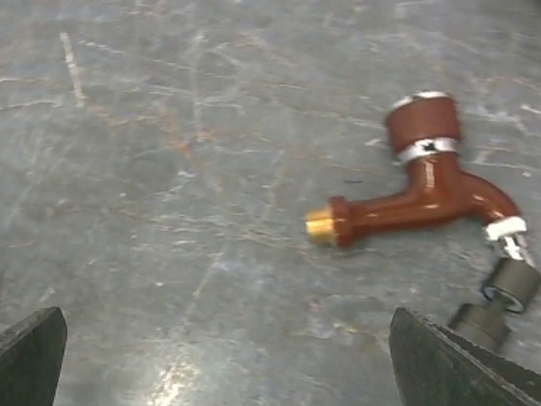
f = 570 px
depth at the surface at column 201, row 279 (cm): 31.4
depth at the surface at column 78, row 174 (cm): 35.1
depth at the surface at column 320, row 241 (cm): 30.2
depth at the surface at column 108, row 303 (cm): 31.4
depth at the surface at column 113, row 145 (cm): 35.7
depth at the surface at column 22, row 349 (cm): 11.5
